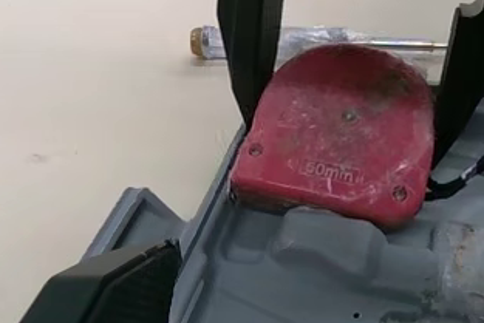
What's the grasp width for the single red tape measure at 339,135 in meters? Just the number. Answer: 0.056
